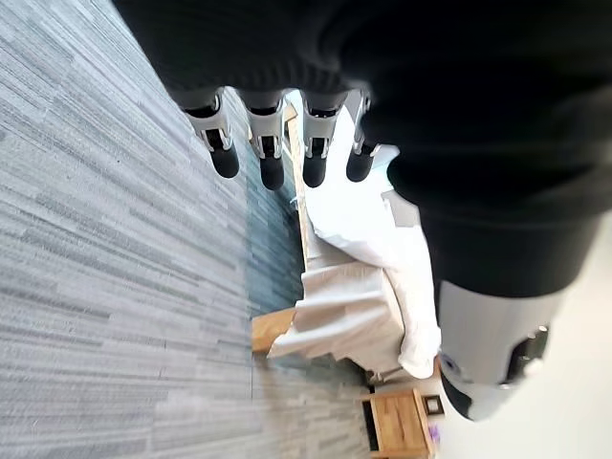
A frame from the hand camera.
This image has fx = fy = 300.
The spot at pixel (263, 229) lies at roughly 1425 millimeters from the camera.
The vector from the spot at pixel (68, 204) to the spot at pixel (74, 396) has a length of 389 millimeters.
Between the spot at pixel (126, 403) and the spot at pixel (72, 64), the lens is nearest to the spot at pixel (126, 403).
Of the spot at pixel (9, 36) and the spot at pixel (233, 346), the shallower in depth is the spot at pixel (9, 36).
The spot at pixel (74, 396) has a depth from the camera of 552 millimeters.
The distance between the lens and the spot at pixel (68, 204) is 646 millimeters.
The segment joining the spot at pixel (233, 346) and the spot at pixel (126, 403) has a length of 383 millimeters.
